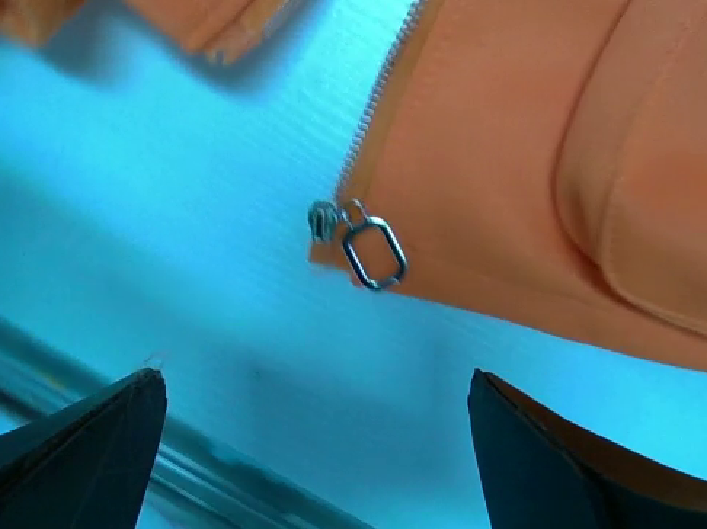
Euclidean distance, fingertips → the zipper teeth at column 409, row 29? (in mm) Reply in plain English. The straight-line distance between the gripper tips and the zipper teeth at column 409, row 29 is 109 millimetres.
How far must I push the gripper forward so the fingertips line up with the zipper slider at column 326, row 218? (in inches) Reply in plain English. To be level with the zipper slider at column 326, row 218, the gripper must still advance 2.6 inches.
